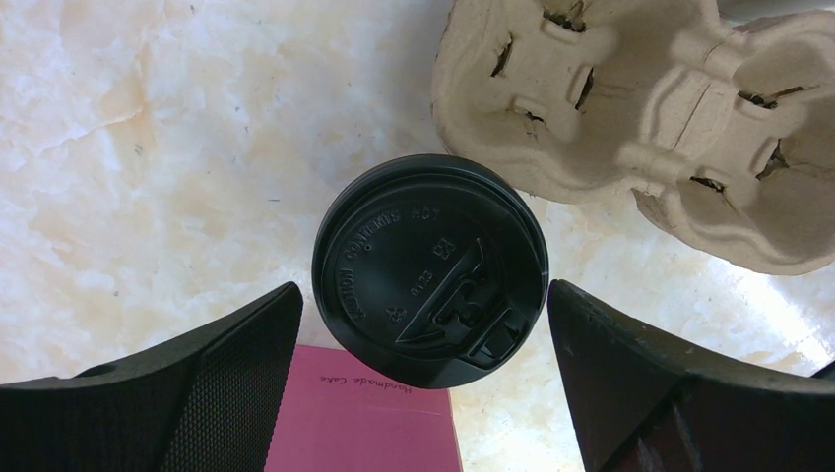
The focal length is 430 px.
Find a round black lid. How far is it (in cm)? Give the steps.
Pixel: (430, 255)
Opposite edges: (333, 204), (528, 334)
Apparent size = sqrt((528 - 333)^2 + (334 - 204)^2) = 234 px
True size ≈ 8.6 cm
Depth = focal length * true size / apparent size = 430 * 8.6 / 234 = 15.8 cm
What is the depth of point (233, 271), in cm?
27.7
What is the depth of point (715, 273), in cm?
28.0
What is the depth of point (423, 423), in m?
0.245
